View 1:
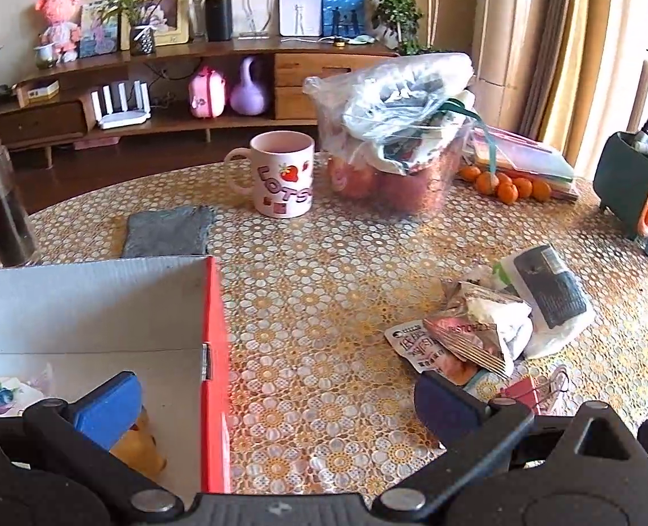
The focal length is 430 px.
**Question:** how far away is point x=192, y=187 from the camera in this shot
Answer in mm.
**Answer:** 613mm.

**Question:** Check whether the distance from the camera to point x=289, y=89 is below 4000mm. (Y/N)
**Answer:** Y.

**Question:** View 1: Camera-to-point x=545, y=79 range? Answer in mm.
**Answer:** 1502mm.

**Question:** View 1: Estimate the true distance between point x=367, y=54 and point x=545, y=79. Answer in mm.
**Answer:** 767mm.

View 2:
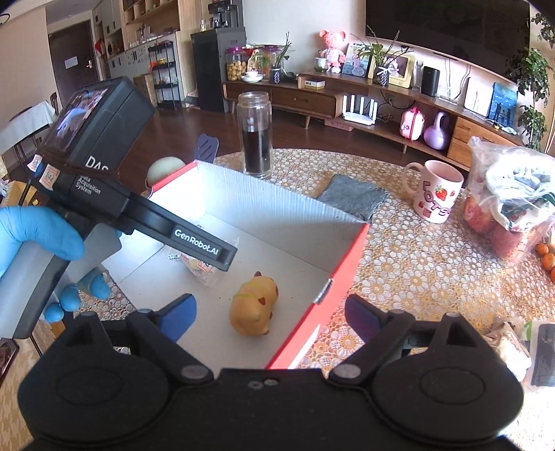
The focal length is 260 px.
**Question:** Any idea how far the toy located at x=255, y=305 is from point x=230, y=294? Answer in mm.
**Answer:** 74mm.

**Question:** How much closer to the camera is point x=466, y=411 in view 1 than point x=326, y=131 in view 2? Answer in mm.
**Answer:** 1796mm.

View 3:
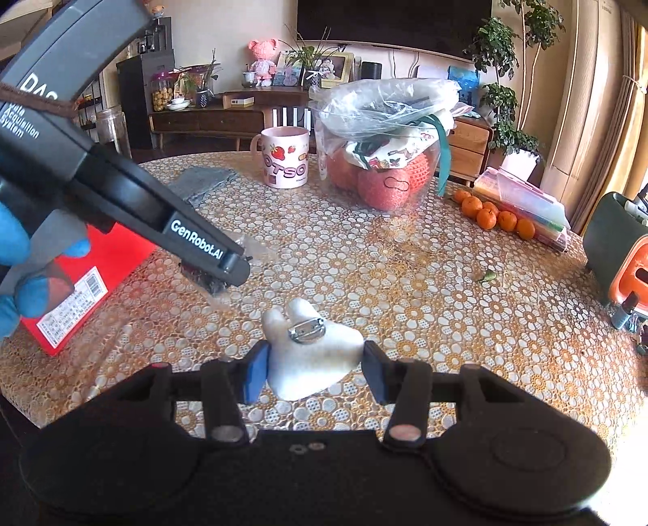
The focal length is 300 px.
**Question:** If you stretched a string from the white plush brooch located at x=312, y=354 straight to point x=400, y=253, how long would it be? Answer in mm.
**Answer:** 272mm.

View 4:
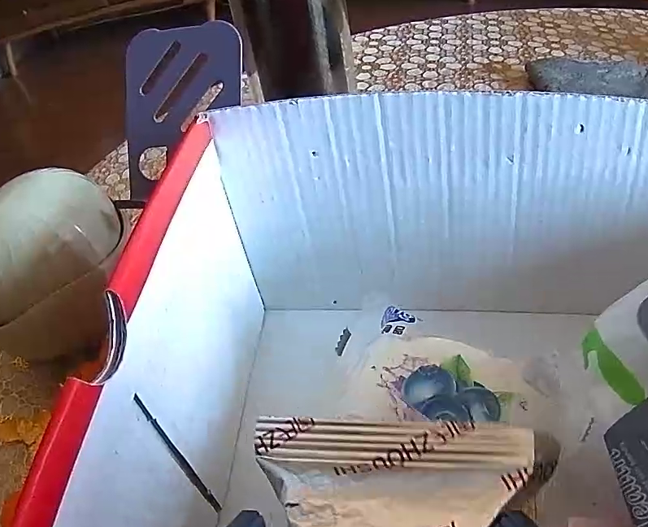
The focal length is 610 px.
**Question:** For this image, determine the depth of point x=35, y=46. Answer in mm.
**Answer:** 2061mm.

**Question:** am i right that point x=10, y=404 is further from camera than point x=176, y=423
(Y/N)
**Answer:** Y.

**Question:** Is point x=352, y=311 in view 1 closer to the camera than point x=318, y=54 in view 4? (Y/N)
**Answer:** N.

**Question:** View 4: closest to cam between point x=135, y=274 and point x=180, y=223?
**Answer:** Point x=135, y=274.

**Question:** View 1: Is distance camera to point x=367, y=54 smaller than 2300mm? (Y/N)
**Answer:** Y.

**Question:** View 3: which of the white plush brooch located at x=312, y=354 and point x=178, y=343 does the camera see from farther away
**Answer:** Point x=178, y=343.

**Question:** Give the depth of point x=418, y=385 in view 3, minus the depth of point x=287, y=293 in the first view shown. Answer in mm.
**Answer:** -368mm.

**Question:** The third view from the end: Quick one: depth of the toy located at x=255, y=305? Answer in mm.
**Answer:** 266mm.

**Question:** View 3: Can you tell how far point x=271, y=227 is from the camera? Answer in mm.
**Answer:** 408mm.

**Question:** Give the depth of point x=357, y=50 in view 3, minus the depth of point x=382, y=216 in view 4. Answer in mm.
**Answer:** 1286mm.

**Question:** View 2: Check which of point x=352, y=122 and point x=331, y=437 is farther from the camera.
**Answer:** Point x=352, y=122.

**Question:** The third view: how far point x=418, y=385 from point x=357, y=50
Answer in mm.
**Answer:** 2070mm.

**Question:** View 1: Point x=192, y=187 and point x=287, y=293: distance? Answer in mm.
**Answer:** 272mm.

